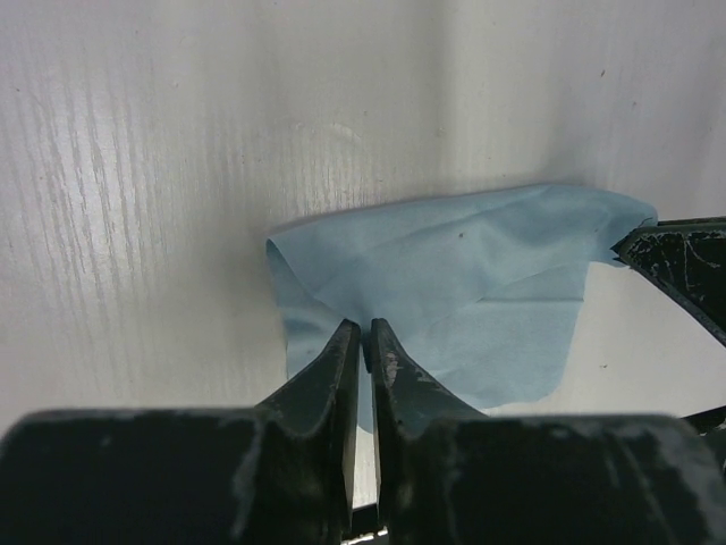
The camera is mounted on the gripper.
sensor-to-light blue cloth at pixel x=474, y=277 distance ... 169 millimetres
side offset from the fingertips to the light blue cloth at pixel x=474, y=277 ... right by 42 millimetres
